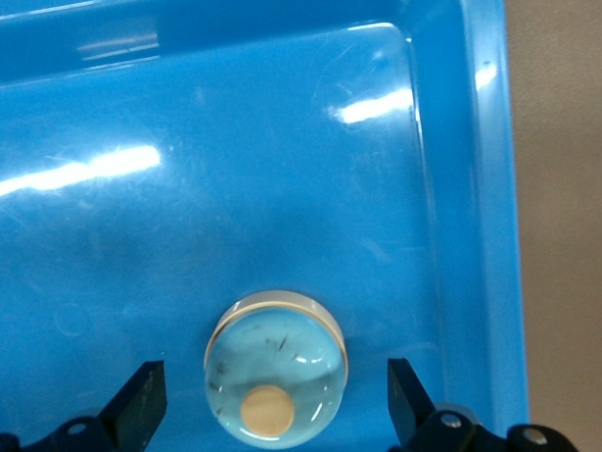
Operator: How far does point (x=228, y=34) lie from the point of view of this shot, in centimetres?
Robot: Point (x=228, y=34) sits about 15 centimetres away.
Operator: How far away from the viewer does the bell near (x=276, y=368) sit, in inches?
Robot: It's 6 inches away.
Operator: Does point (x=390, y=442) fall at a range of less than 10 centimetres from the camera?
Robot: No
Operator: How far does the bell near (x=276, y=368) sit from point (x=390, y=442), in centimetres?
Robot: I get 9 centimetres.
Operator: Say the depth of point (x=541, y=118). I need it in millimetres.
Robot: Point (x=541, y=118) sits about 163 millimetres away.
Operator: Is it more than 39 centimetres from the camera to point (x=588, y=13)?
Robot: No
